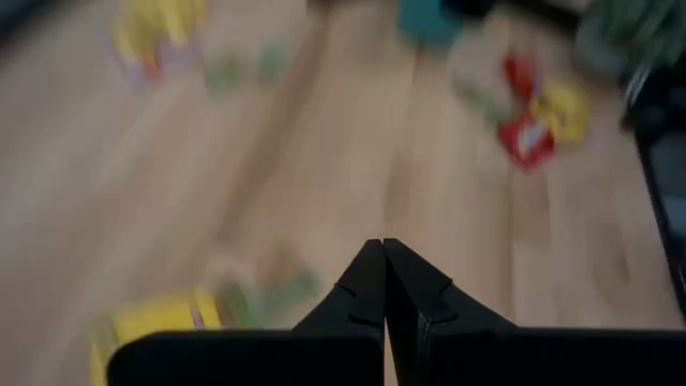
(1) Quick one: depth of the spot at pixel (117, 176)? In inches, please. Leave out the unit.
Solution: 11
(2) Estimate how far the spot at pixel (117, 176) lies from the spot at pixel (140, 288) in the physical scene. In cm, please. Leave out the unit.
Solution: 10
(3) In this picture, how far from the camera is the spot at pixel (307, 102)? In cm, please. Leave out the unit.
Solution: 37
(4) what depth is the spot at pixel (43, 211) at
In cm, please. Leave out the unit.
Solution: 26
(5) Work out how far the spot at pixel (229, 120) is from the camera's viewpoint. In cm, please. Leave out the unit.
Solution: 34
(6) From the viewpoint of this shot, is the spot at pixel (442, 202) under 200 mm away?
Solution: Nope.
